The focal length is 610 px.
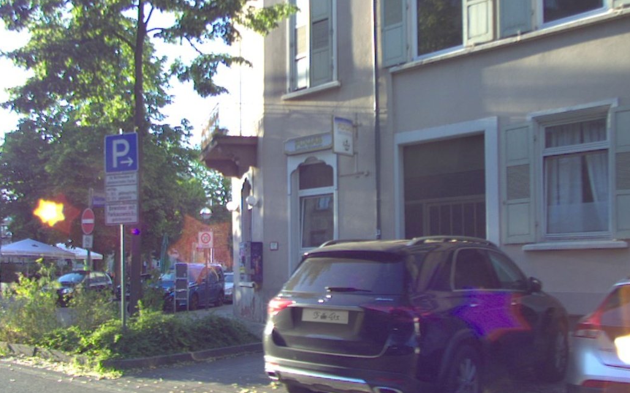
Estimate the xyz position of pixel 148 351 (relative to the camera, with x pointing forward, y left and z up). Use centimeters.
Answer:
(912, 258, -233)

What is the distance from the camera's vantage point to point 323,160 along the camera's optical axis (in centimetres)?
1464

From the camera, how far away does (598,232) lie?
36.7ft

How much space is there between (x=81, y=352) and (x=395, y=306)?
6.02 meters

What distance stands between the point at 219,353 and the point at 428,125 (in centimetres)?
640

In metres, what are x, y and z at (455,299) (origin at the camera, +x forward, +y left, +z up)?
(5.69, -1.28, -0.92)

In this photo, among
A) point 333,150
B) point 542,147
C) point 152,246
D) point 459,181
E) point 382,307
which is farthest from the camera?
point 152,246

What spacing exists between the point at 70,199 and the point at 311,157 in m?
19.8

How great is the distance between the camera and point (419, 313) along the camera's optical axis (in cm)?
523

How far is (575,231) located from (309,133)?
630 centimetres

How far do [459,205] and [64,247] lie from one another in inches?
1063

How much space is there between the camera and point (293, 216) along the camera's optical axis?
15116 millimetres

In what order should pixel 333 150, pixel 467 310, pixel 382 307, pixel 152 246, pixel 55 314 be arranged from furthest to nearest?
1. pixel 152 246
2. pixel 333 150
3. pixel 55 314
4. pixel 467 310
5. pixel 382 307

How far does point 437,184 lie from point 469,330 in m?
7.80

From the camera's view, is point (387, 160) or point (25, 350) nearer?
point (25, 350)

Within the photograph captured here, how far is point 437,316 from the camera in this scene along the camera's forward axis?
5.27 m

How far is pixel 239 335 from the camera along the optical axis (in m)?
10.8

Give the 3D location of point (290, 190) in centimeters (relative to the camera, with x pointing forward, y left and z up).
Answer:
(1518, 63, 13)

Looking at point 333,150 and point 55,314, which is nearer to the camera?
point 55,314

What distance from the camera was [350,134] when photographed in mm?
13958

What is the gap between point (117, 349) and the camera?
28.9ft

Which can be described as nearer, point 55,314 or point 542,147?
point 55,314

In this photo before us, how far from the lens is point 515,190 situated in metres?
11.9
